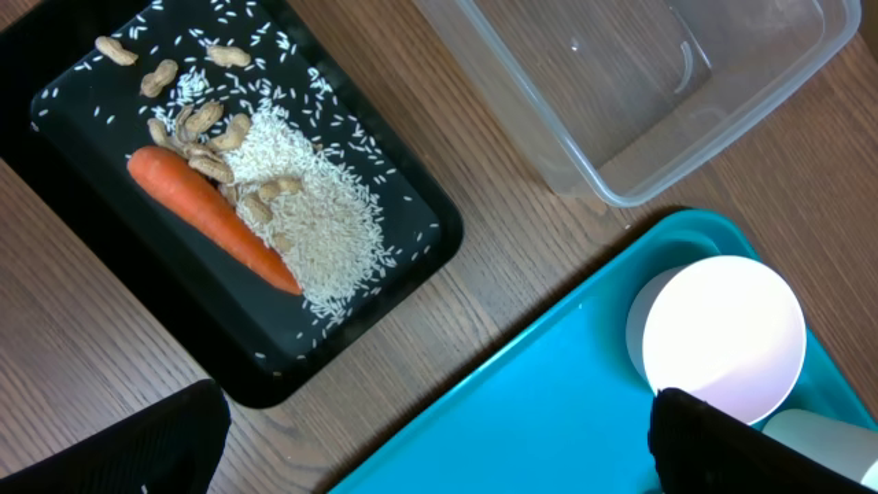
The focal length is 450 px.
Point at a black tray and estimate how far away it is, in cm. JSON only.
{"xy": [233, 320], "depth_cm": 31.1}
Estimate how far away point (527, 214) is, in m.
0.332
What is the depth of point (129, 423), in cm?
7.1
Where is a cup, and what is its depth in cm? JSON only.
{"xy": [715, 328], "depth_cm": 33.3}
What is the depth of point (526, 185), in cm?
33.1
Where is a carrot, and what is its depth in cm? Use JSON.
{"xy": [172, 183], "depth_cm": 27.9}
